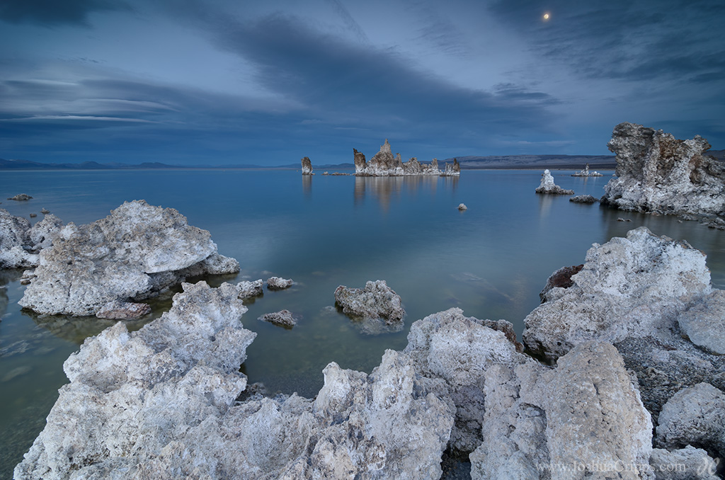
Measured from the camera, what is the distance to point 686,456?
7.73 feet

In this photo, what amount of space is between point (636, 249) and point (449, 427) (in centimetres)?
498

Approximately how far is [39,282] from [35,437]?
4.94 meters

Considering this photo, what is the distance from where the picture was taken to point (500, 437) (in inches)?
114

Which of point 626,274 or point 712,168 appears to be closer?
point 626,274

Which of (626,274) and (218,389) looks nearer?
(218,389)

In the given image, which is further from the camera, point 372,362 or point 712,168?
point 712,168

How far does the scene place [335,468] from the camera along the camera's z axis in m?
2.59

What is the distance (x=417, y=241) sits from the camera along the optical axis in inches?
619

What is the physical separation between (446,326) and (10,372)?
735cm

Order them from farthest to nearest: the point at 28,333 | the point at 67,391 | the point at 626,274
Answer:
1. the point at 28,333
2. the point at 626,274
3. the point at 67,391

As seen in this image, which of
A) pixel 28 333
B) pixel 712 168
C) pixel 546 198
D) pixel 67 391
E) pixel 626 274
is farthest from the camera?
pixel 546 198

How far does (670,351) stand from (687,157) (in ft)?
85.8

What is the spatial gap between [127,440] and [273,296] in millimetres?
5562

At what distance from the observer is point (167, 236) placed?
908 cm

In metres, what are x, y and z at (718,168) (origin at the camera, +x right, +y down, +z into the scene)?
(23.81, -4.80, 22.17)

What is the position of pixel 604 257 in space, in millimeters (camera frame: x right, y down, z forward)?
(4251, 304, 5820)

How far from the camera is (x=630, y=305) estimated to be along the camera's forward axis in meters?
5.11

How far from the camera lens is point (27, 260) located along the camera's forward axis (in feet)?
35.8

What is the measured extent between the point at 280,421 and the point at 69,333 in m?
6.36

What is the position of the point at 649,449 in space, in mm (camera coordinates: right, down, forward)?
(2010, 1470, 2324)

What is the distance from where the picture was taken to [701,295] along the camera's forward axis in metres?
4.98

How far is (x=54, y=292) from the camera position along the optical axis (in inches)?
295
